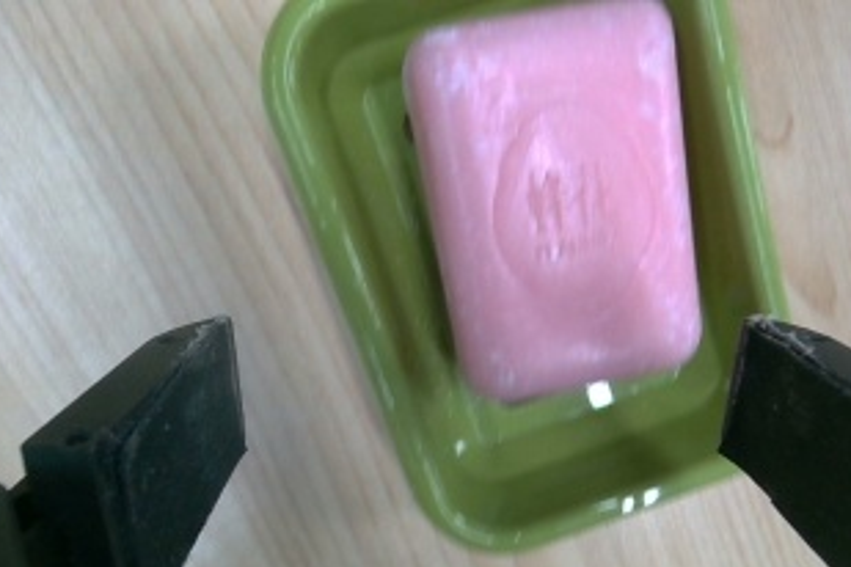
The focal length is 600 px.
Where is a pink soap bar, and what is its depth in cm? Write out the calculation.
Position in the image: (543, 89)
Opposite edges: (434, 222), (684, 178)
Size in the image = √((684 − 434)² + (222 − 178)²) = 254 px
Actual size ≈ 5.1 cm
Distance = focal length × actual size / size in the image = 600 × 5.1 / 254 = 12.0 cm
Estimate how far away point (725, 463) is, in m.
0.138
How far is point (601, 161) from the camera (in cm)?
11.6
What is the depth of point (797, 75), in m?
0.158
